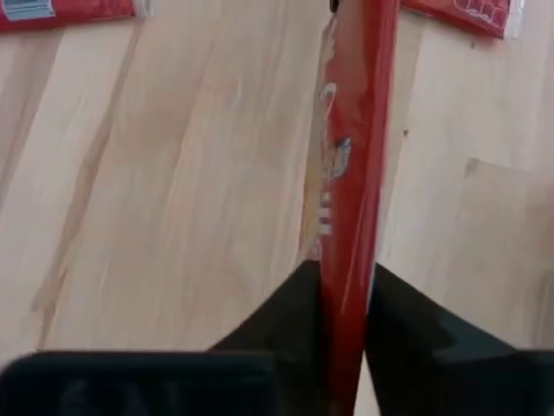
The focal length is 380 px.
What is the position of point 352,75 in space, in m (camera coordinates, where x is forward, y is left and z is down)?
(0.087, -0.018, -0.031)

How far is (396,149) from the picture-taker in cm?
24.0

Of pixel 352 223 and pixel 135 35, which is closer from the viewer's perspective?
pixel 352 223

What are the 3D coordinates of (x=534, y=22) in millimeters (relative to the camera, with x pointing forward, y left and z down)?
(254, -184, -132)

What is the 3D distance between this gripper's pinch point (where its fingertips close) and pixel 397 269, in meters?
0.138

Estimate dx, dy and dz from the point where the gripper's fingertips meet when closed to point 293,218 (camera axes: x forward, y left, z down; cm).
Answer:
(12.4, 0.6, -1.2)

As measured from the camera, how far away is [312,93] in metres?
0.242

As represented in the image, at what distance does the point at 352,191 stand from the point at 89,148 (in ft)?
0.672

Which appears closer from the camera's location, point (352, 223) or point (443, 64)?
point (352, 223)

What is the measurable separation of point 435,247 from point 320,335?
0.588 feet

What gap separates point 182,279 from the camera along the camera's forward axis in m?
0.226

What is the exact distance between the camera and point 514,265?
23.3 cm

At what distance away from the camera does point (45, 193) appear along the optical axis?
23.0cm

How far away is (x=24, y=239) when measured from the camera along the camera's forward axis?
226 mm

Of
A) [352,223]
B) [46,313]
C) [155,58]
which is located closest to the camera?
[352,223]

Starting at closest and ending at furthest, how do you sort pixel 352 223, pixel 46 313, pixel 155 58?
1. pixel 352 223
2. pixel 46 313
3. pixel 155 58

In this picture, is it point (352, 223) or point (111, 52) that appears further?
point (111, 52)

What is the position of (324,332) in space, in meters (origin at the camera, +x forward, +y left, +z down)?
(0.079, -0.010, 0.026)

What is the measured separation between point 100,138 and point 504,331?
0.281 metres

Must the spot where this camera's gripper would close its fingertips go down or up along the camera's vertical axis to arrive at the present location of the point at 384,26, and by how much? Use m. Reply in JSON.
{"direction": "up", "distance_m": 0.057}

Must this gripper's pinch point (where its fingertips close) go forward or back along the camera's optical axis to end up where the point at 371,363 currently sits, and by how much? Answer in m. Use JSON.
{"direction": "back", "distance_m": 0.022}

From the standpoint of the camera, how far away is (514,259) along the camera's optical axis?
0.234 metres

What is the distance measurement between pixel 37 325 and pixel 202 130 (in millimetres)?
149

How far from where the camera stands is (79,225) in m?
0.228

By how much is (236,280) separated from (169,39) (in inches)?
6.25

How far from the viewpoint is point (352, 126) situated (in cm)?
8.3

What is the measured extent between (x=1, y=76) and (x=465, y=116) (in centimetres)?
29.7
